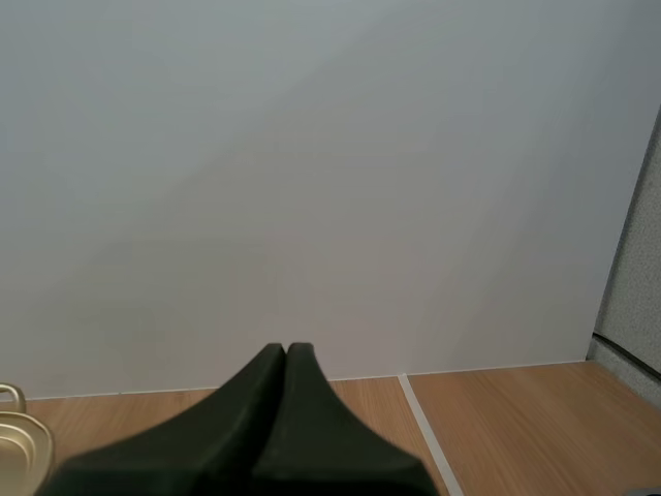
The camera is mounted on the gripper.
What's the camera depth reading for the point at (415,182)? Answer in a sentence. The camera sees the point at (415,182) at a depth of 42 cm.
The point at (129,164): less than 20 cm from camera? No
I need to know which is nearer the camera, the point at (22,158) or the point at (161,385). Answer in a sentence. The point at (22,158) and the point at (161,385) differ in depth, and the closer of them is the point at (22,158).
Answer this for the image: the point at (147,39) closer to the camera than the point at (59,286)? Yes
